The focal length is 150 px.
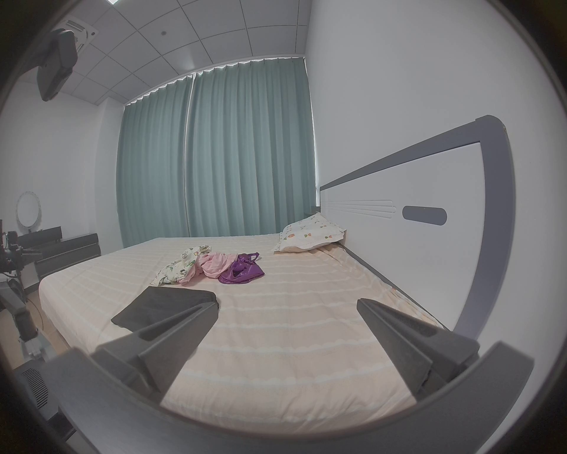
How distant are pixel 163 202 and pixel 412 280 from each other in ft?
8.58

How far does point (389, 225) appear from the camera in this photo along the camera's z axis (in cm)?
45.6

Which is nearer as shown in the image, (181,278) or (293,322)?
(293,322)

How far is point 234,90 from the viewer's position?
1593 mm

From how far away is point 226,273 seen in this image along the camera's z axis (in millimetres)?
611

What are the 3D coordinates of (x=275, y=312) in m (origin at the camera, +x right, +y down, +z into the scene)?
(-0.022, 0.245, 0.410)

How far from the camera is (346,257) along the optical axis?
738 millimetres

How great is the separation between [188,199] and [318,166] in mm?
1682

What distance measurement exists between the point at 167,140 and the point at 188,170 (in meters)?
0.64

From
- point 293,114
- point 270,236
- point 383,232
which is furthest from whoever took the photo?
point 293,114

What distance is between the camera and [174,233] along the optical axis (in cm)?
190.4

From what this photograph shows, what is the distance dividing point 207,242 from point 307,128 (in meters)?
1.73

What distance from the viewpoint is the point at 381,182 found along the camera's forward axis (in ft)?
1.59

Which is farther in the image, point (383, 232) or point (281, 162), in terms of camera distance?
point (281, 162)

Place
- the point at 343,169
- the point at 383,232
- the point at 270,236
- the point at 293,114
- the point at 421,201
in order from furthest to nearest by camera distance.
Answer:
the point at 293,114
the point at 270,236
the point at 343,169
the point at 383,232
the point at 421,201

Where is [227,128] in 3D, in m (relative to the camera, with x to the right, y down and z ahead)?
(-0.717, -1.262, 1.689)

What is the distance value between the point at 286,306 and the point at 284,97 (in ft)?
7.41

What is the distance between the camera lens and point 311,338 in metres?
0.31

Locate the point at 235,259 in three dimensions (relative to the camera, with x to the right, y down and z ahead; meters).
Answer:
(-0.225, 0.152, 0.702)

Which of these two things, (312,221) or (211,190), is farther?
(211,190)

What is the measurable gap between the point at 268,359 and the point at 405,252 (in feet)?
1.49

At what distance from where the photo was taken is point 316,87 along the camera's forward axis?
4.118 ft

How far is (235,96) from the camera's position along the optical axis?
1.61m
